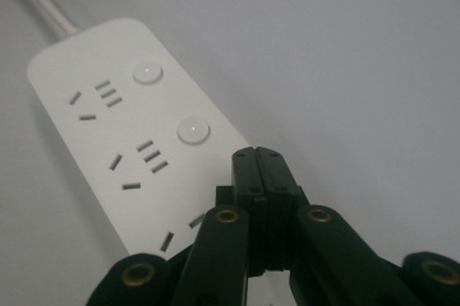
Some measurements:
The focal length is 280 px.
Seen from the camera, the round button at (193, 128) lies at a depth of 12.7 centimeters.
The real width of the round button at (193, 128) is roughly 1.4 centimeters.
